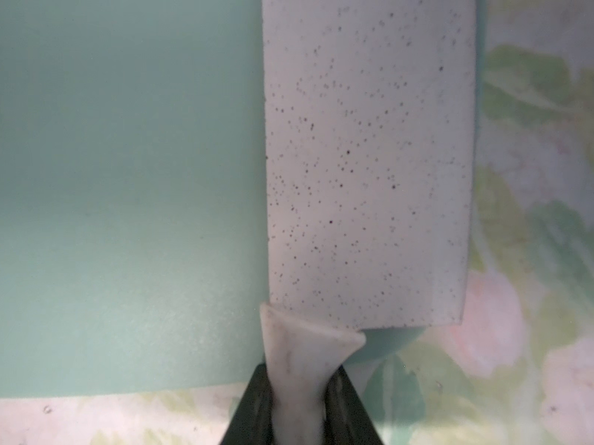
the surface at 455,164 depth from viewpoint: 0.087 meters
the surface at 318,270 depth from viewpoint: 0.087 meters
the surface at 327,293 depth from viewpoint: 0.087 meters
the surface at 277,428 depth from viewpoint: 0.077 meters
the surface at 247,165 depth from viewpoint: 0.091 meters
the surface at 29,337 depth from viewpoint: 0.101 meters
